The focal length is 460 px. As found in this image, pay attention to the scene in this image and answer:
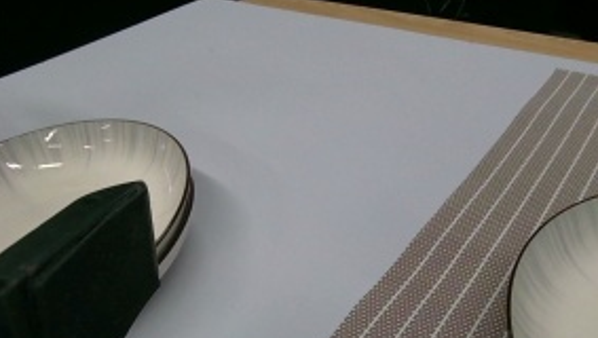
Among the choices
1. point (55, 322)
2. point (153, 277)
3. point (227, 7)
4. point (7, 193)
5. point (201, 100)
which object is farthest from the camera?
point (227, 7)

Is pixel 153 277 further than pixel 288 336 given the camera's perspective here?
No

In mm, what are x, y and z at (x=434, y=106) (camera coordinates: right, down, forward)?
(105, -48, 349)

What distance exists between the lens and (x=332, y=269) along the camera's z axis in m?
0.236

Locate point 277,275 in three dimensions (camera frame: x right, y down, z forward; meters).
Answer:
(-0.010, 0.055, 0.239)

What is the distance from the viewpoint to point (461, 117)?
333mm

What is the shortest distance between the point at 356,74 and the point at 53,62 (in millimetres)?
344

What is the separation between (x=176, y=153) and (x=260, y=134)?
0.304 ft

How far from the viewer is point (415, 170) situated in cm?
29.1

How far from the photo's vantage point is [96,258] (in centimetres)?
7.1

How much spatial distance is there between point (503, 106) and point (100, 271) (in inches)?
13.00

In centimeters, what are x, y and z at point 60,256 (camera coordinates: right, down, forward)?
(-3.2, 1.2, 6.4)

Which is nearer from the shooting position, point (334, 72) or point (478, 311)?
point (478, 311)

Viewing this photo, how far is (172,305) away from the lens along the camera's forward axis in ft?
0.770

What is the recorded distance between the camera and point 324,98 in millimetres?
386

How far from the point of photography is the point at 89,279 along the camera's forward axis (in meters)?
0.069

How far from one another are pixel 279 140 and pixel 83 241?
0.276 meters

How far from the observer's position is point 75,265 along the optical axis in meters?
0.066

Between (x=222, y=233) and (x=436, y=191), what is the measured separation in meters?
0.129

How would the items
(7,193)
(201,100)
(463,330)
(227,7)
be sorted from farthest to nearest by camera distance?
(227,7), (201,100), (7,193), (463,330)

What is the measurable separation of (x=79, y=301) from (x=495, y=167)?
0.264m

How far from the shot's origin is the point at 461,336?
0.633 feet

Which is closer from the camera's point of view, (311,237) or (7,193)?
(311,237)
